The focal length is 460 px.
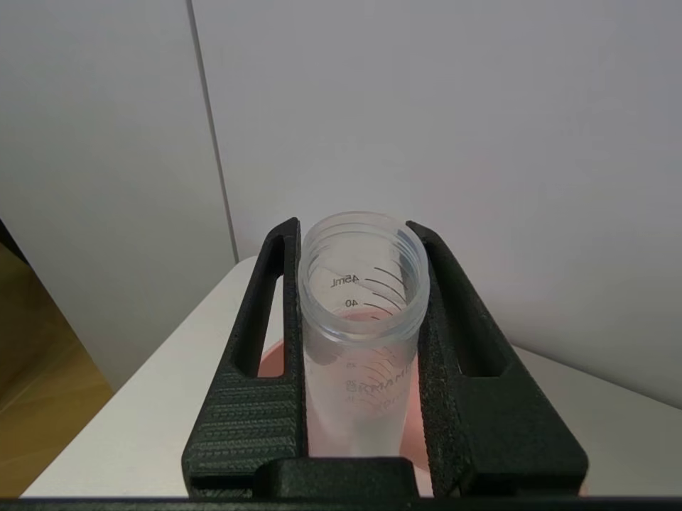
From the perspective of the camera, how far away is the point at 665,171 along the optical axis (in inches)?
8.45

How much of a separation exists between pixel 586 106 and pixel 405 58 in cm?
8.7

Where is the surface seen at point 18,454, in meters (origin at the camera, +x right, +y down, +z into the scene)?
(-0.771, 0.476, 1.043)

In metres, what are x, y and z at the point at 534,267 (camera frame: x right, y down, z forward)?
(0.115, 0.007, 0.279)

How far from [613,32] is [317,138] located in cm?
15.8

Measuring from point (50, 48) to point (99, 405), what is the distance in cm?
104.7

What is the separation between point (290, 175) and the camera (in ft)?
1.038

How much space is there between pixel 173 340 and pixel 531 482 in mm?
300

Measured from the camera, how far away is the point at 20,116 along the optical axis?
0.412m

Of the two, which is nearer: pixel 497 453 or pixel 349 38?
pixel 497 453

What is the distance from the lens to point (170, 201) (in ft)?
1.311

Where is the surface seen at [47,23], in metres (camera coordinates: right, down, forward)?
(-0.213, -0.169, 0.317)

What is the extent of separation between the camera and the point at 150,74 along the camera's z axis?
1.012 feet

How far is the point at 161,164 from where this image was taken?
1.210 ft

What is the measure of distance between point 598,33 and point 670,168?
70 millimetres

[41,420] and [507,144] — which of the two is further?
[41,420]

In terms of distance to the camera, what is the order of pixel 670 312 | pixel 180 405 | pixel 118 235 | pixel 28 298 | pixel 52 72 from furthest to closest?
1. pixel 28 298
2. pixel 118 235
3. pixel 52 72
4. pixel 180 405
5. pixel 670 312

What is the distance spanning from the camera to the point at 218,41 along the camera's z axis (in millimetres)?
270

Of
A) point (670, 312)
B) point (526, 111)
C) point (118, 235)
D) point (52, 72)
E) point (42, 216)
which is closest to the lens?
point (526, 111)

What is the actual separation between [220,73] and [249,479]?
0.271m

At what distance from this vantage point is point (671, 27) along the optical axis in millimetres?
181

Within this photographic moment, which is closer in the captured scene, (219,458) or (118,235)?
(219,458)

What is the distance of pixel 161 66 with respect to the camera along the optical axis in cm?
29.9
